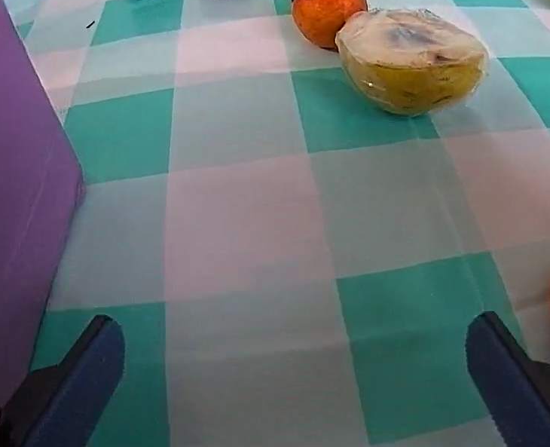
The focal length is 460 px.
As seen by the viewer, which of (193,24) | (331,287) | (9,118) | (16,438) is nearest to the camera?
(16,438)

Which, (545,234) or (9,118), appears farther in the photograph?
(545,234)

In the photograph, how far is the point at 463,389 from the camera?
0.127 meters

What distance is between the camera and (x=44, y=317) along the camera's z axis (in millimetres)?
151

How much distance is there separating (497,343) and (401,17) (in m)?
0.152

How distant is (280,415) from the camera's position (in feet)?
0.423

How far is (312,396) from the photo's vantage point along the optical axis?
13.2 centimetres

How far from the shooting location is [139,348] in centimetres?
14.3

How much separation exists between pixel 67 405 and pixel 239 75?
178mm

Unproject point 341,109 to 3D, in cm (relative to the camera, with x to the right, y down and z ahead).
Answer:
(3.0, -5.1, 20.1)

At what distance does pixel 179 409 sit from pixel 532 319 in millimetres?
118

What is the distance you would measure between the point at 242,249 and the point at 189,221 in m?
0.024

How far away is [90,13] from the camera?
0.277m

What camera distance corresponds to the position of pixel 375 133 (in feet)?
0.628

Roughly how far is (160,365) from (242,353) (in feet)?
0.087

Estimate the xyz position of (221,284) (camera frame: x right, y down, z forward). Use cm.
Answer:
(-1.8, 2.1, 15.5)

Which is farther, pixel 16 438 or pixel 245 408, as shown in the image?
pixel 245 408

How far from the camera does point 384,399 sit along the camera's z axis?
0.423 ft

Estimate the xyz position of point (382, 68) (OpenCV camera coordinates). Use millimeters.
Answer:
(41, -59, 167)

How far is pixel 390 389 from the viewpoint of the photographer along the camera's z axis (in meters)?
0.131

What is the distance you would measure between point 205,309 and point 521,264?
11.2 centimetres

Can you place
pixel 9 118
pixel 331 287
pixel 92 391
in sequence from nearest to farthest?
pixel 92 391 → pixel 9 118 → pixel 331 287
